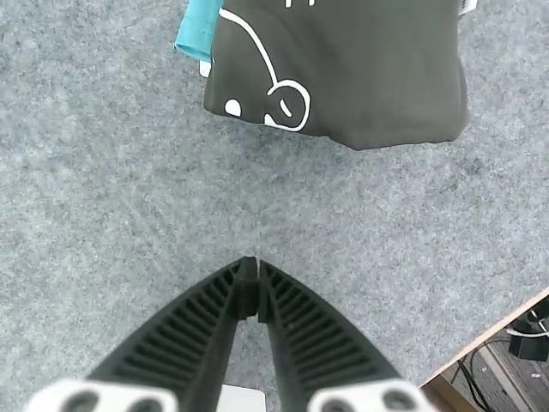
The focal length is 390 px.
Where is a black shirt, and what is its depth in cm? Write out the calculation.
Pixel: (343, 69)
Opposite edges: (209, 74), (462, 74)
Apparent span = 462 − 209 = 253 px
True span ≈ 13.9 cm
Depth = focal length × true span / apparent span = 390 × 13.9 / 253 = 21.4 cm
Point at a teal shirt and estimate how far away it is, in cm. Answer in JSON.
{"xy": [193, 31], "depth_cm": 22.8}
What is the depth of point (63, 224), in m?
0.259
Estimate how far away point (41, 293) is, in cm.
25.9
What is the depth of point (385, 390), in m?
0.075
